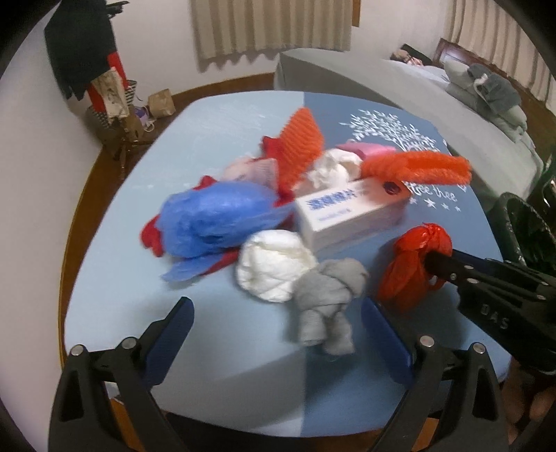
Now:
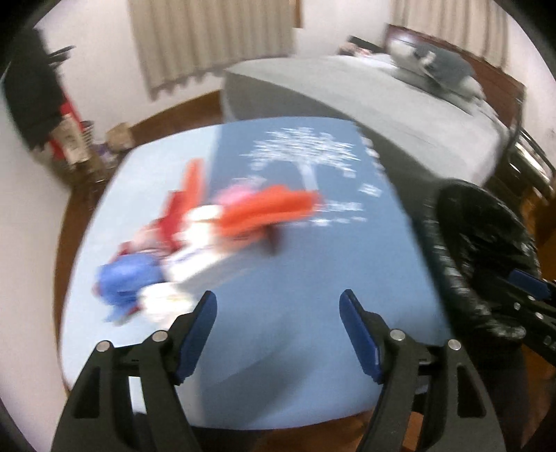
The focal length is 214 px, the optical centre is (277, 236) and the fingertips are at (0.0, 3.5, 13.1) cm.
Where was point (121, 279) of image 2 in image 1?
[219, 213]
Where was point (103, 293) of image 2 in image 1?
[169, 237]
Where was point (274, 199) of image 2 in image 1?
[442, 155]
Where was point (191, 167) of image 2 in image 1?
[302, 114]
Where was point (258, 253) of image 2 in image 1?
[391, 216]
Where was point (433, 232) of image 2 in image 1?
[513, 237]
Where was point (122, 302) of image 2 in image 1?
[197, 255]
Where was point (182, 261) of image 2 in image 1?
[317, 204]
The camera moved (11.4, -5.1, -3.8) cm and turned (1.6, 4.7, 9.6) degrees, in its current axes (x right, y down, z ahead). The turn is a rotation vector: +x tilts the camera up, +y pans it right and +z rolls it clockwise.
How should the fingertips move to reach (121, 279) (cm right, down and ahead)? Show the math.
In image 1: (219, 213)
Lens distortion: too large to triangulate
Estimated depth ≈ 18.0 cm
Right of the camera ≈ -16.7 cm
Down from the camera ≈ 4.6 cm
From the fingertips = (right, down, depth) − fingertips = (-16.7, 4.6, 18.0) − (0.0, 3.5, 13.1) = (-16.7, 1.1, 4.9) cm
Would the fingertips close on that exact spot? no
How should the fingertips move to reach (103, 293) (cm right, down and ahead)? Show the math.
In image 1: (169, 237)
Lens distortion: too large to triangulate
Estimated depth ≈ 17.7 cm
Right of the camera ≈ -20.1 cm
Down from the camera ≈ 6.5 cm
From the fingertips = (right, down, depth) − fingertips = (-20.1, 6.5, 17.7) − (0.0, 3.5, 13.1) = (-20.1, 3.0, 4.6) cm
Would the fingertips close on that exact spot? no
